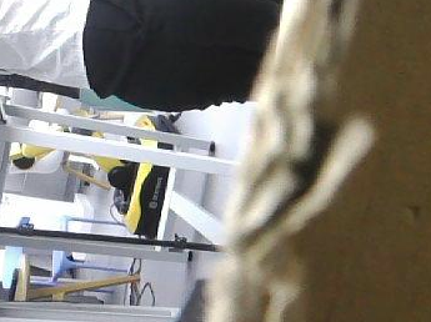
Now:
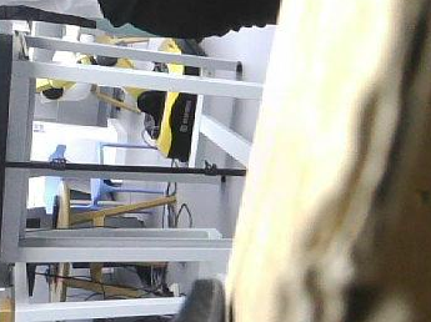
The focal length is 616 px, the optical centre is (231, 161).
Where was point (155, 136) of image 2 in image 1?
[123, 212]
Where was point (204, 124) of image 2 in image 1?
[174, 200]
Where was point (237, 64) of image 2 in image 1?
[211, 143]
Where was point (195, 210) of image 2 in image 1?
[159, 289]
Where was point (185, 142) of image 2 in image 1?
[153, 220]
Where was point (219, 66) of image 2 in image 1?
[192, 145]
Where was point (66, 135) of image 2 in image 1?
[32, 207]
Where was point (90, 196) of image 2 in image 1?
[50, 273]
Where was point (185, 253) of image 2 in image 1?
out of view
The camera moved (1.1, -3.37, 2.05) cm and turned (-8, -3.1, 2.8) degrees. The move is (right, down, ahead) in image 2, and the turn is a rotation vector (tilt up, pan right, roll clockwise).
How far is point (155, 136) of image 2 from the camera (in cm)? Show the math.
In image 1: (123, 212)
Lens distortion: small
Corrected for the turn = (123, 212) rotated by (8, 3.1, -2.8) degrees = (158, 130)
Disparity in y = 130 - 136 = -6 px, too small to triangulate
Estimated depth ≈ 309.6 cm
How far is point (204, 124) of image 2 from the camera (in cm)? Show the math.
In image 1: (174, 200)
Lens distortion: small
Corrected for the turn = (174, 200) rotated by (8, 3.1, -2.8) degrees = (207, 116)
Disparity in y = 116 - 124 = -8 px, too small to triangulate
Estimated depth ≈ 260.2 cm
